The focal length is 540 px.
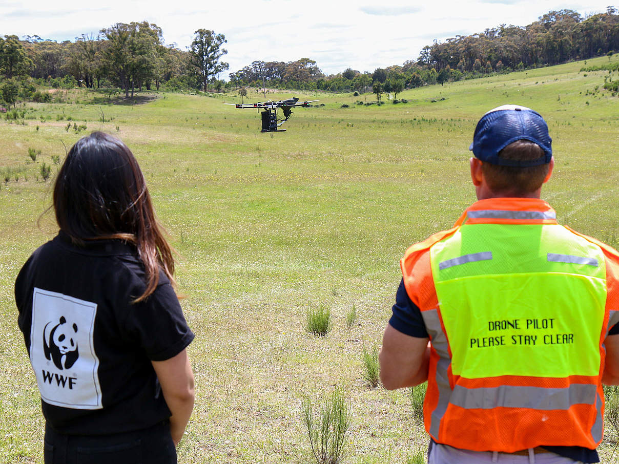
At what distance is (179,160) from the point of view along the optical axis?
24.5 m

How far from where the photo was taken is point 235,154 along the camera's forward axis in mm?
27016

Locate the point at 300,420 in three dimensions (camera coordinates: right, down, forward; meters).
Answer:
(-0.07, 1.51, 4.30)

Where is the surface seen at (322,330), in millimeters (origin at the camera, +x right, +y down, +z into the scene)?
(160, 1254, 6840)

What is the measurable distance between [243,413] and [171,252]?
2.67 metres

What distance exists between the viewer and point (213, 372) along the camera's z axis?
5.47m

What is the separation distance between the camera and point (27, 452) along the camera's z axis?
12.7 feet

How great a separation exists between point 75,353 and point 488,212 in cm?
148

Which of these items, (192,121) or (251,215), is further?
(192,121)

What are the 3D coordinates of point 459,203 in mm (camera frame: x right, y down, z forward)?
(4891, -945, 17562)

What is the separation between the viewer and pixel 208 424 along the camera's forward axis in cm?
429

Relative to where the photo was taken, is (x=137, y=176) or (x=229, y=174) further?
(x=229, y=174)

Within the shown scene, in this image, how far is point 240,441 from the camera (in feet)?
13.2

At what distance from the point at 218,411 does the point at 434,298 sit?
3.30m

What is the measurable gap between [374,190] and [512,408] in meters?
18.7

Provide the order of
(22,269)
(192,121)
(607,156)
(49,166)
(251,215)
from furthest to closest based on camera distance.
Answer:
(192,121), (607,156), (49,166), (251,215), (22,269)

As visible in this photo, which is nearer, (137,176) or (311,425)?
(137,176)

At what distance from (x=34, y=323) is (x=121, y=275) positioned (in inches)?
16.8

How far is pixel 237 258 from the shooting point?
11867 mm

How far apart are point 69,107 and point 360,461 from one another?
47.4 m

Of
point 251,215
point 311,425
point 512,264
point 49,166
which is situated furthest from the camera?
point 49,166

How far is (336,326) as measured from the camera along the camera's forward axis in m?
7.14

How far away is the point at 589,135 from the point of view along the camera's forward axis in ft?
112
